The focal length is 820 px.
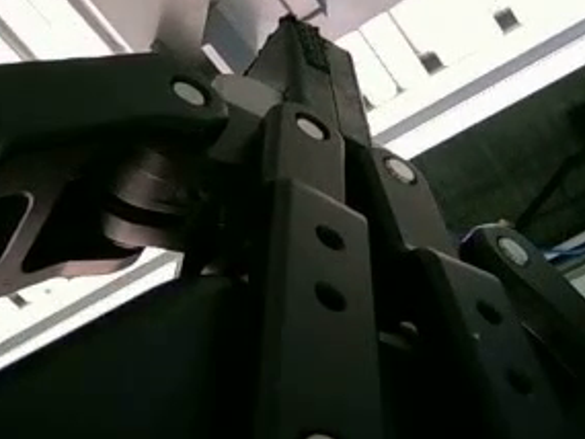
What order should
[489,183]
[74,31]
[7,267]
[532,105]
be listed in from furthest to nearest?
[489,183] → [532,105] → [74,31] → [7,267]

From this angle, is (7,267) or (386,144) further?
(386,144)

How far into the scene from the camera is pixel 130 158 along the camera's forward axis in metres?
0.110

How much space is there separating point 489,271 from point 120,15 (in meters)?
0.287

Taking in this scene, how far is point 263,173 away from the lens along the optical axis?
10.9cm

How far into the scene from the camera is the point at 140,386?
7.6 cm

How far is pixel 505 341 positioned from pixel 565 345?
0.84 inches

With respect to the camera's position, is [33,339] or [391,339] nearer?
[391,339]

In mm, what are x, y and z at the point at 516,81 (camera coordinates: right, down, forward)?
(108, -67, 395)

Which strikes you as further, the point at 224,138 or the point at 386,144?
the point at 386,144

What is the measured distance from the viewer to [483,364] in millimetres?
90

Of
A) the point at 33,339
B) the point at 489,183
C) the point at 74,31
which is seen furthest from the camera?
the point at 489,183

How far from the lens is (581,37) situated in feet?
1.252

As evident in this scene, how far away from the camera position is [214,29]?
0.345 metres

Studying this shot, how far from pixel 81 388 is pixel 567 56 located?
360mm

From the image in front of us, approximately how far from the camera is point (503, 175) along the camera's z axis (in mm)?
1425

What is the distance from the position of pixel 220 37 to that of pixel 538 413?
284 mm

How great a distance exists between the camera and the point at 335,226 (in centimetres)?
10.1

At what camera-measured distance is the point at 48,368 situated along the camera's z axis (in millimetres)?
73

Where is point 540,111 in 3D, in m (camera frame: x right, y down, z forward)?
(0.406, -0.179, 1.346)

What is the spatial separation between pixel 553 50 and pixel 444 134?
0.066 m

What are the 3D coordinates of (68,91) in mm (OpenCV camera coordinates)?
(-29, -17, 103)

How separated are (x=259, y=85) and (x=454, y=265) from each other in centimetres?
5.1
